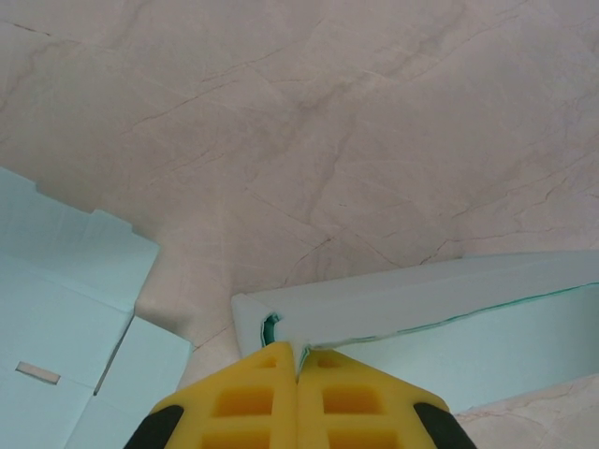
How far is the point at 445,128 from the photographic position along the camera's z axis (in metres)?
0.25

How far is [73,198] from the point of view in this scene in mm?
191

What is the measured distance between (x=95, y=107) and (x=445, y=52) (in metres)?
0.23

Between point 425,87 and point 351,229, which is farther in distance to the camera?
point 425,87

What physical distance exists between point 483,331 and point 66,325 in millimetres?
189

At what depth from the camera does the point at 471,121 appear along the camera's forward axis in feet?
0.84

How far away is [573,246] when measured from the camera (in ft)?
0.88

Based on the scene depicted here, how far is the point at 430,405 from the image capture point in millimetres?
62

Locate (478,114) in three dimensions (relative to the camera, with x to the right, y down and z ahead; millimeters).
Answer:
(131, -79, 259)

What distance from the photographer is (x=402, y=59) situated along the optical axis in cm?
24.8

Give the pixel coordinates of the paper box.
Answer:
(440, 323)

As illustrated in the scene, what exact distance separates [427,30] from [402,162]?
0.10 m

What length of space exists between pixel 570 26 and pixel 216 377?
369 millimetres

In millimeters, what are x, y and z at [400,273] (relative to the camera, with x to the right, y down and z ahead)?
(63, 29, 220)

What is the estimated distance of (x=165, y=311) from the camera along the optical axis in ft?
0.65

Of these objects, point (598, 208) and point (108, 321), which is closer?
point (108, 321)

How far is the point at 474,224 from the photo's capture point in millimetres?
249

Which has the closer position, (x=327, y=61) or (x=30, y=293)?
(x=30, y=293)
